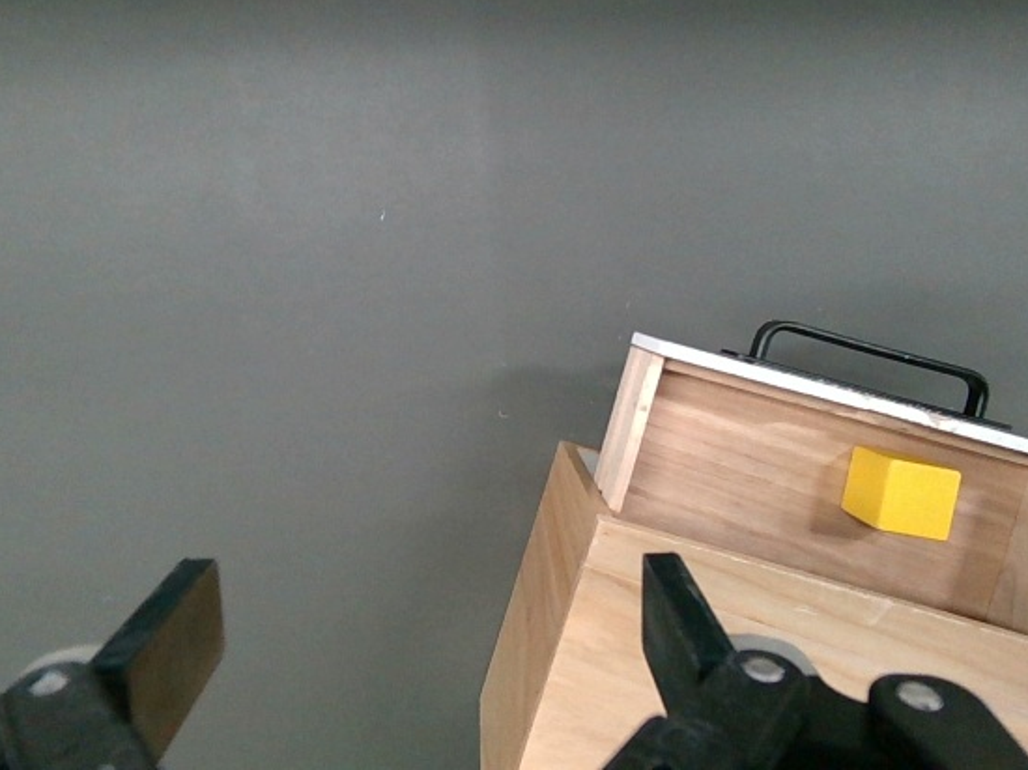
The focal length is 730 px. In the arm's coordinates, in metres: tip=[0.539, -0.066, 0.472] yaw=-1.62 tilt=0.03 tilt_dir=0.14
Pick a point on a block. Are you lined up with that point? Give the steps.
Block: pixel (901, 492)
Going straight down, the gripper lands at: (473, 368)
Offset right in the picture ≈ 0.284 m
Offset up in the picture ≈ -0.070 m
Picture right, in the arm's axes = (cos(yaw), sin(yaw)) = (cos(-1.62), sin(-1.62)) = (-0.049, -0.999)
Picture up, in the arm's axes = (-sin(yaw), cos(yaw)) = (0.999, -0.049)
Move = offset right * picture right + offset up * picture up = 0.284 * (-0.049, -0.999) + (-0.070) * (0.999, -0.049) = (-0.084, -0.280) m
New position = tip + move = (0.539, -0.066) + (-0.084, -0.280) = (0.455, -0.346) m
Length of the move = sqrt((-0.084)^2 + (-0.280)^2) = 0.292 m
Lined up (within 0.02 m)? 0.292 >= 0.02, so no
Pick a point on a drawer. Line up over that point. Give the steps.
Drawer: pixel (810, 451)
Going straight down, the gripper lands at: (473, 368)
Offset right in the picture ≈ 0.244 m
Offset up in the picture ≈ -0.052 m
Picture right, in the arm's axes = (cos(yaw), sin(yaw)) = (cos(-1.62), sin(-1.62)) = (-0.049, -0.999)
Picture up, in the arm's axes = (-sin(yaw), cos(yaw)) = (0.999, -0.049)
Move = offset right * picture right + offset up * picture up = 0.244 * (-0.049, -0.999) + (-0.052) * (0.999, -0.049) = (-0.064, -0.241) m
New position = tip + move = (0.539, -0.066) + (-0.064, -0.241) = (0.475, -0.307) m
Length of the move = sqrt((-0.064)^2 + (-0.241)^2) = 0.249 m
Lined up to begin with (within 0.02 m)? 0.249 >= 0.02, so no
